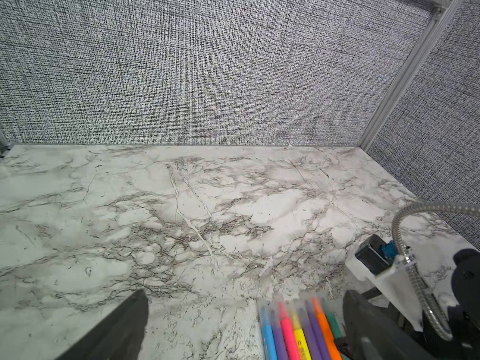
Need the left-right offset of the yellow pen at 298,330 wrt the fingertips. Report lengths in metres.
0.082 m right.
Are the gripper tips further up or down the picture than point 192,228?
Down.
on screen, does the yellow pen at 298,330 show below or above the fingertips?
Below.
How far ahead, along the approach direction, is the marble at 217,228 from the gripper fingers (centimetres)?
Approx. 27.4 cm.
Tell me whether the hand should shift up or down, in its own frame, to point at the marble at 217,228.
Down.
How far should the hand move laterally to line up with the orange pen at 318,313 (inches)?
4.9 in right.
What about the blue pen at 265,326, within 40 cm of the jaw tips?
Yes.
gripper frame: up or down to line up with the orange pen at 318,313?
Down.
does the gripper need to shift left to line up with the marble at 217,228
Yes.
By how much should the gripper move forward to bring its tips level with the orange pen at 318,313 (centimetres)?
Approx. 14.7 cm.
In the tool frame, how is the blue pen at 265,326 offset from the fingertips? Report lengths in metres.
0.034 m right; 0.228 m down; 0.119 m forward.
